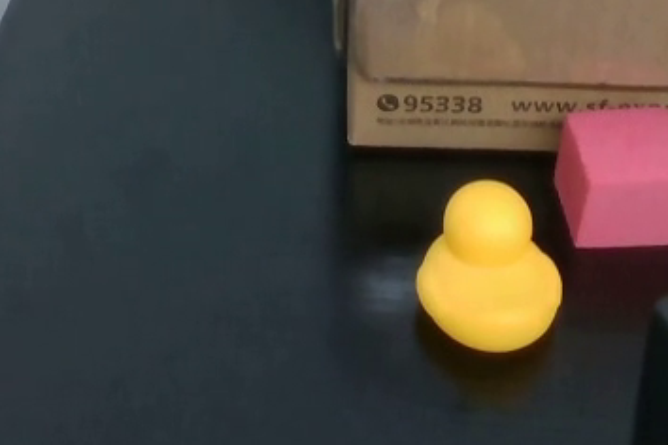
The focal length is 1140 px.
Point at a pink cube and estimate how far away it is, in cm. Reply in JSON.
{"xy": [627, 178], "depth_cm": 38.8}
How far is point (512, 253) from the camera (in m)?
0.366
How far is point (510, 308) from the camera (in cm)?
36.3
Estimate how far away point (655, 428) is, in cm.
10.8
